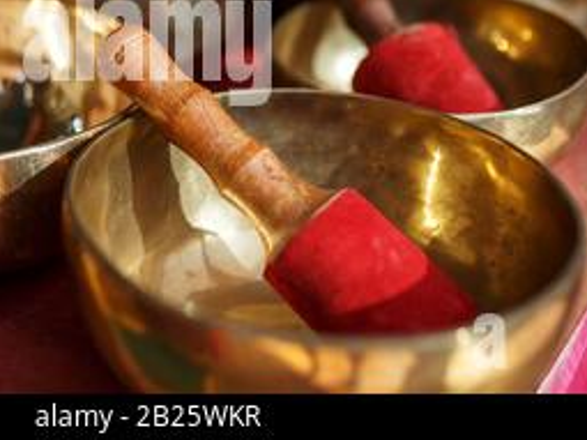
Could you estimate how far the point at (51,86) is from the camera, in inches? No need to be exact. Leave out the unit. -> 26
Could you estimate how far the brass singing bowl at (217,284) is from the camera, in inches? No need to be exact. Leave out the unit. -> 22
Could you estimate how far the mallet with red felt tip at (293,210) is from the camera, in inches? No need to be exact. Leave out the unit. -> 21
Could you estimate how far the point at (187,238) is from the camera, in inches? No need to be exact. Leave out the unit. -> 23
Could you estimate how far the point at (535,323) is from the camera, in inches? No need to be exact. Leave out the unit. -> 18
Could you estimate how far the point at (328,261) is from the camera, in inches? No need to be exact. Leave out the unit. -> 20
